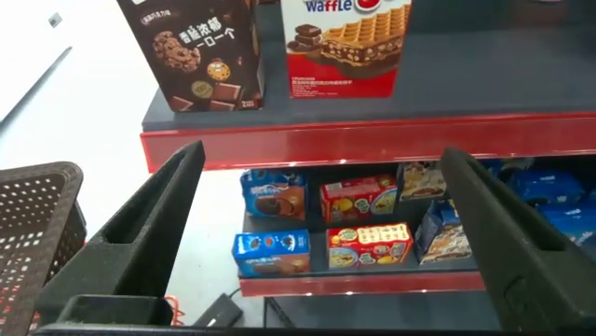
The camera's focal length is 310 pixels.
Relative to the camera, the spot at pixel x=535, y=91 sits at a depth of 27.8 centimeters.
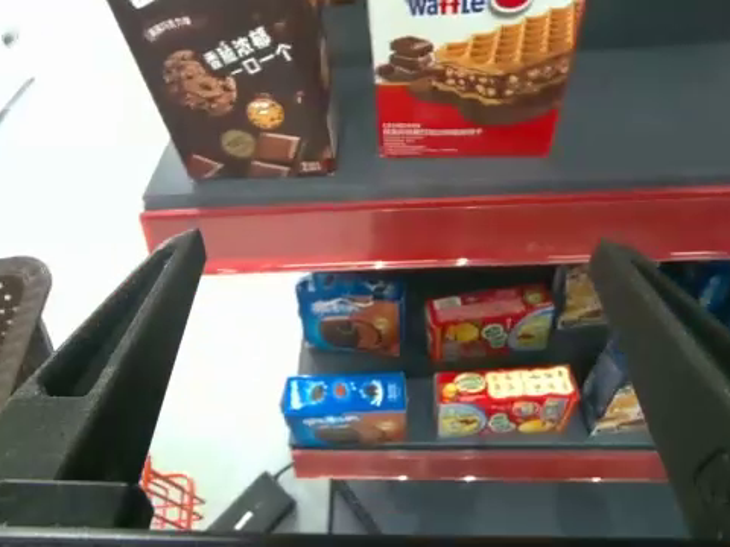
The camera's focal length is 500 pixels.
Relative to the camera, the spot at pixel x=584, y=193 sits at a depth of 25.4 centimeters.
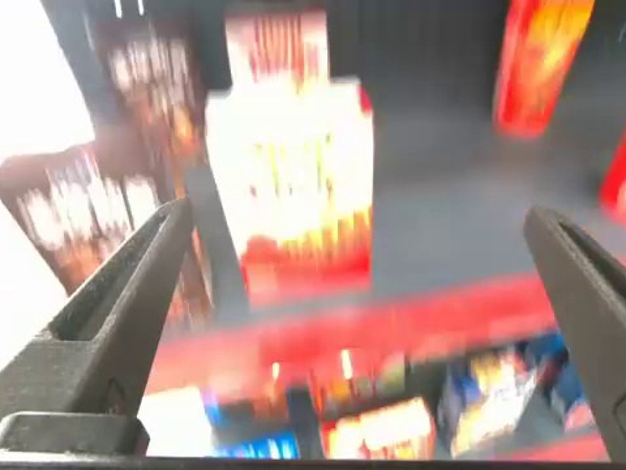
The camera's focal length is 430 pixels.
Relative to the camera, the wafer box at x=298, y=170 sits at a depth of 23.8 centimeters.
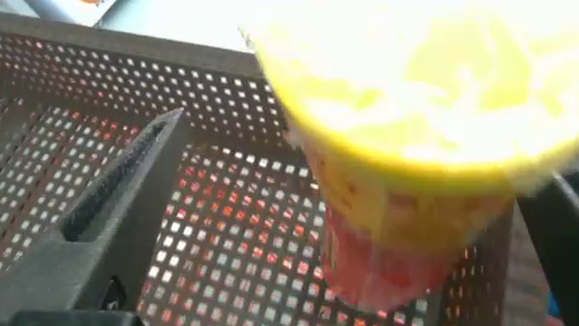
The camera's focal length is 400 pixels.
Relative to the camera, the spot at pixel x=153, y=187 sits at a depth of 10.4 centimeters.
